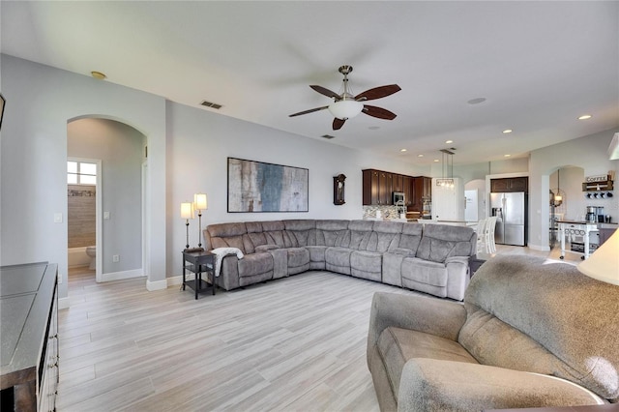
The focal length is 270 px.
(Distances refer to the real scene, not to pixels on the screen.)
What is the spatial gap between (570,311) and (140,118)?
4.90 meters

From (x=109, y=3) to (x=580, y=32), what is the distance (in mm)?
4223

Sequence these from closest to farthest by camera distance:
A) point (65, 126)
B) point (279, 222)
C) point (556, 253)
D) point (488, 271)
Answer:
1. point (488, 271)
2. point (65, 126)
3. point (279, 222)
4. point (556, 253)

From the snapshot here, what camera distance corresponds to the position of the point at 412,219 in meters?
9.62

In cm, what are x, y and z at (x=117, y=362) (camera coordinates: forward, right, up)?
(225, -159, -130)

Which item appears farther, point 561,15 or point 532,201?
point 532,201

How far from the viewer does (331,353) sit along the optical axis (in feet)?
7.89

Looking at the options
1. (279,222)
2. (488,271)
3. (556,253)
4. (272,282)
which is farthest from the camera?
(556,253)

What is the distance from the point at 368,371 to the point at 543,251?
26.8 feet

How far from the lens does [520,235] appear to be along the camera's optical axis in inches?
341

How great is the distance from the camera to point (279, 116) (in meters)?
5.08

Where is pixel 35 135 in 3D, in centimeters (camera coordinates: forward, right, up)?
(322, -327, 84)

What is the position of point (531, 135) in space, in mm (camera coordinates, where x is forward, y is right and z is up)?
(6234, 5115, 1616)

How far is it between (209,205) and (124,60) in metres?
2.42

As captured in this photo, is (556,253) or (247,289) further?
(556,253)

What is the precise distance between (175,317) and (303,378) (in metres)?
1.85

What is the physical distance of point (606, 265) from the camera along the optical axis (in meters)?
0.97

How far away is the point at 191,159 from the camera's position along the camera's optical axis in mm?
4648

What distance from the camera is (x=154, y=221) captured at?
412cm

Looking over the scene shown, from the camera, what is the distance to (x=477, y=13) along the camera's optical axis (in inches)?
90.4

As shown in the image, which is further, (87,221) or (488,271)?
(87,221)

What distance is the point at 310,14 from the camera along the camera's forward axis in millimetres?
2320

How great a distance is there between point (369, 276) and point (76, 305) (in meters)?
4.25
